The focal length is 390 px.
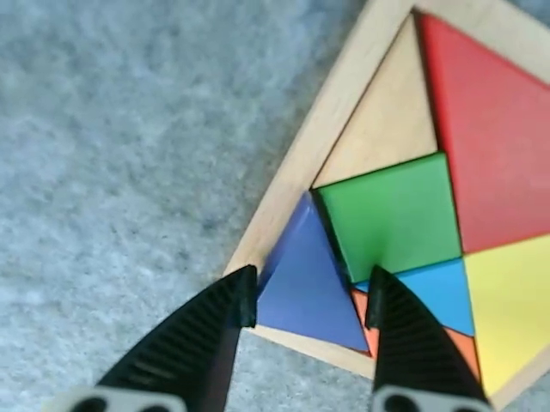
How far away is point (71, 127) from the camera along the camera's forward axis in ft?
0.362

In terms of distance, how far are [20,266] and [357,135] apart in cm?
12.0

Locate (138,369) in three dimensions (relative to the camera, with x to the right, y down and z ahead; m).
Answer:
(-0.031, 0.034, 0.082)

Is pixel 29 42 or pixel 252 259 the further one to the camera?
pixel 252 259

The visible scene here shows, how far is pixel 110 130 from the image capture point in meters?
0.111

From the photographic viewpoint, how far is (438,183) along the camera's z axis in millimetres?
108

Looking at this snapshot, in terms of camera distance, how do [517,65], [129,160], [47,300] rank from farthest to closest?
[47,300], [129,160], [517,65]

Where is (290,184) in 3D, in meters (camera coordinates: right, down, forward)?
(0.002, -0.006, 0.112)

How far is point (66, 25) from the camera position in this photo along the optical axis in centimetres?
9.9

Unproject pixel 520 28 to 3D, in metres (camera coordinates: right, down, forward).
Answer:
(0.056, -0.042, 0.091)

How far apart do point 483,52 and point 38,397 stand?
204 millimetres

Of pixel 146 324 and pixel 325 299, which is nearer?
pixel 325 299

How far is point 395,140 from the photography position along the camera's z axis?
10.3 cm

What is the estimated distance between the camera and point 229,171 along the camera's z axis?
0.116 m

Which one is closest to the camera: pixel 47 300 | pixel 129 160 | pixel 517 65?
pixel 517 65

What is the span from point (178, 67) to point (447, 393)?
9.9 cm

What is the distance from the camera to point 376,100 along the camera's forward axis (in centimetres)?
9.9

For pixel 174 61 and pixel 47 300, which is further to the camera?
pixel 47 300

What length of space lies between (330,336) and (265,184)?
5.5 centimetres

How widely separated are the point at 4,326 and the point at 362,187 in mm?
141

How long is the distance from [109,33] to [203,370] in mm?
86

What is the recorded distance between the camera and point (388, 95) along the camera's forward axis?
3.89 inches

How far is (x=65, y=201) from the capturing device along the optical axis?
0.121 metres
